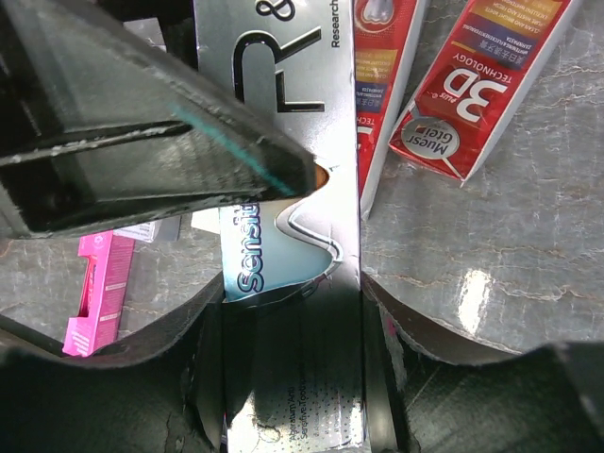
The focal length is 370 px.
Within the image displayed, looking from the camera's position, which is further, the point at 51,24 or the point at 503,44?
the point at 503,44

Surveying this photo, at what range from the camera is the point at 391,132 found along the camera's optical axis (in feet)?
0.815

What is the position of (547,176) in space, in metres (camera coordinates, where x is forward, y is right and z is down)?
(0.252, 0.171, -0.035)

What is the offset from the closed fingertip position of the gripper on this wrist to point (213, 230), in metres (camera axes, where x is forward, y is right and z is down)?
(0.120, -0.061, -0.018)

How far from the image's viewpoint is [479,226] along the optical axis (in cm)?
26.5

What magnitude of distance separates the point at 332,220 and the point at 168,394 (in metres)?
0.066

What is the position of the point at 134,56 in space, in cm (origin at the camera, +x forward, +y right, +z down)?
(8.3, -3.8, -3.9)

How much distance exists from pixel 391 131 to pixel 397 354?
0.199 metres

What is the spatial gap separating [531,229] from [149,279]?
33.0cm

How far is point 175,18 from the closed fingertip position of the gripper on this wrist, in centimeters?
12.2

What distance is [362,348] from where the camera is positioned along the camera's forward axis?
0.116m

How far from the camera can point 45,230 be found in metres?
0.100

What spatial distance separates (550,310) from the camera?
250mm

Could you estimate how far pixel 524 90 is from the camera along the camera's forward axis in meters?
0.227

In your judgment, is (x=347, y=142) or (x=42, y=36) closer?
(x=42, y=36)

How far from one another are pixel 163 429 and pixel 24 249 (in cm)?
46.0

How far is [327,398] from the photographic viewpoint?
0.114m

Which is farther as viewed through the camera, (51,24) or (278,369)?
(278,369)

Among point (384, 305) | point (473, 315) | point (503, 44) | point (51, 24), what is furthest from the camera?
point (473, 315)

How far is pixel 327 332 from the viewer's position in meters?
0.114

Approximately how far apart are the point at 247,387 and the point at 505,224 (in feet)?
0.738

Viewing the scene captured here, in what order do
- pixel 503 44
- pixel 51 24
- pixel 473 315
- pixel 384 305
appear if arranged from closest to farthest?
pixel 51 24
pixel 384 305
pixel 503 44
pixel 473 315

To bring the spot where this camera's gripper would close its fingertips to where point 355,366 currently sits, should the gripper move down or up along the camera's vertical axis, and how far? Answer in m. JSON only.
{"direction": "down", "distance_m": 0.023}

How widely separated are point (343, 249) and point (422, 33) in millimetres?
241

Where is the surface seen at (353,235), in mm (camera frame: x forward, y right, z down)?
(113, 16, 3)

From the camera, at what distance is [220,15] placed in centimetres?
10.2

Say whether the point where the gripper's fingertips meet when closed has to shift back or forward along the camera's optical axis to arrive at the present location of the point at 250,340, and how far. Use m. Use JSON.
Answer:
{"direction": "back", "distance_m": 0.037}
